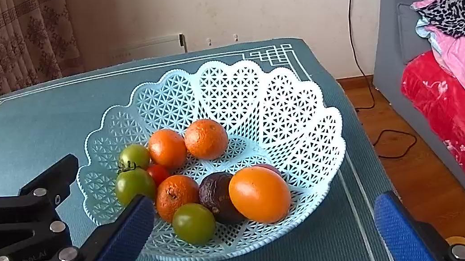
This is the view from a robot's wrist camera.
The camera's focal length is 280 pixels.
Question: the orange fruit at column 260, row 195 broader than 4 inches
Answer: no

Question: Using depth, how far is the green tomato at column 193, row 222 from the small red tomato at column 158, row 173?
Answer: roughly 2.8 inches

